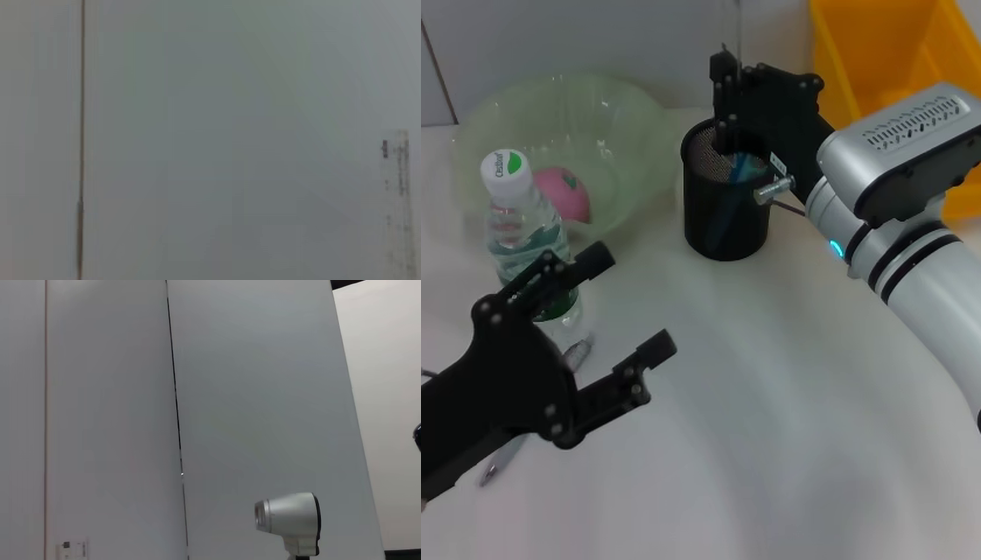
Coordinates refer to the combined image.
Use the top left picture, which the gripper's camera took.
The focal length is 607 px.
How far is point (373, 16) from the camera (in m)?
0.365
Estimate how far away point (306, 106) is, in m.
0.380
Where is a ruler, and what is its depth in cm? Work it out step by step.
Location: (398, 231)
Edge pixels: (385, 226), (412, 225)
Apparent size = √((412 - 385)² + (226 - 225)²) = 27 px
Real size ≈ 1.5 cm
Distance = focal length · real size / apparent size = 607 · 1.5 / 27 = 33.7 cm
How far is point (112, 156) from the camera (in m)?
0.438
